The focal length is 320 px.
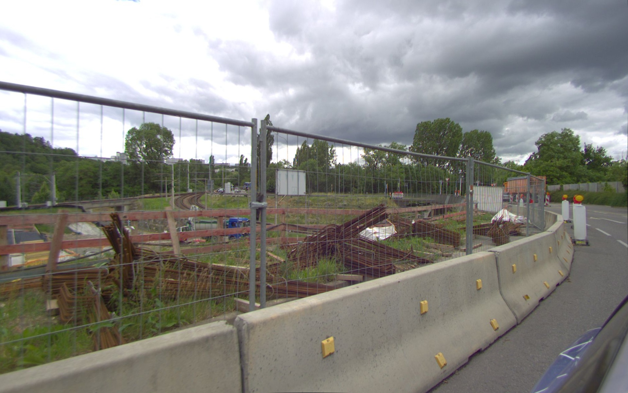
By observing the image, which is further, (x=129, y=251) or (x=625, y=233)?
(x=625, y=233)

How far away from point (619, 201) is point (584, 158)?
43702mm

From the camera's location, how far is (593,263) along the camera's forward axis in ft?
23.4

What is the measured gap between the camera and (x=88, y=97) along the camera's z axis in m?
1.73

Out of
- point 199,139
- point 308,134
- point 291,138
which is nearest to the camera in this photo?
point 199,139

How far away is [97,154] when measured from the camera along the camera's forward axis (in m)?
1.78

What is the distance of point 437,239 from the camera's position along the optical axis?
384 inches

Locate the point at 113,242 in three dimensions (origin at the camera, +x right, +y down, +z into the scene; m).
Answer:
(-3.97, 0.97, 6.57)

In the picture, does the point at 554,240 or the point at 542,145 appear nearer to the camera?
the point at 554,240

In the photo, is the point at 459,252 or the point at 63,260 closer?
the point at 459,252

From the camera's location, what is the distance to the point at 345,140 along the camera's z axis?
306cm

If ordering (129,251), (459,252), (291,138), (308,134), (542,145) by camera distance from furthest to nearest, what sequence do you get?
(542,145)
(459,252)
(129,251)
(308,134)
(291,138)

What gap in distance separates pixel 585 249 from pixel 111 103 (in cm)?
1146

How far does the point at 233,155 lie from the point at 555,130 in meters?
82.0

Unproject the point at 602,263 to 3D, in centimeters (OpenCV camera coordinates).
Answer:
(647, 151, 718)

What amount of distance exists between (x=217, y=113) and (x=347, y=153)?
51.7 inches

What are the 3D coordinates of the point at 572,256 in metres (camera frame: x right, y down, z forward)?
(5.74, 1.35, 7.10)

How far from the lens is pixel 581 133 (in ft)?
213

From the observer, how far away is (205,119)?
7.11 ft

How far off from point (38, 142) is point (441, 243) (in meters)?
8.93

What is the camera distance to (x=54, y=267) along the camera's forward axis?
3073 cm

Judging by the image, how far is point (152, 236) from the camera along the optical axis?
5821 centimetres

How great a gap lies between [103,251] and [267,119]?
572 cm
